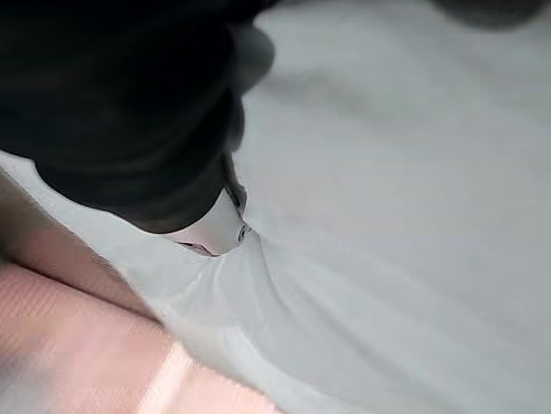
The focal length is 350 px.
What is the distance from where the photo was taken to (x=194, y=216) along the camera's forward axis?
112 millimetres

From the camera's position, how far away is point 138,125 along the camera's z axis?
0.082 m

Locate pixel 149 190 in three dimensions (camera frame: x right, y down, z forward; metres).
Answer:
(-0.036, -0.005, 0.099)

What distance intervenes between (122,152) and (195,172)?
0.068 ft

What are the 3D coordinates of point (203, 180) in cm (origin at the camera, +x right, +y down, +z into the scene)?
(-2.1, -0.8, 10.3)

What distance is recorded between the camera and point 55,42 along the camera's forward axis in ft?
0.215

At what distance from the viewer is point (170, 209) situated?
0.107 metres

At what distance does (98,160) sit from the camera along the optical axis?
0.288ft

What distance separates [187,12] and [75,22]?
0.023 m

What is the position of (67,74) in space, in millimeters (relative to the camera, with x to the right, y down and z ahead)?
(-41, -26, 70)

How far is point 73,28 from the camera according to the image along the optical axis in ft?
0.215

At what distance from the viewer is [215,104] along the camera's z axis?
3.85 inches

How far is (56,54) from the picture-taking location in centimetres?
6.7

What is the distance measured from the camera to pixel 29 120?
80 millimetres
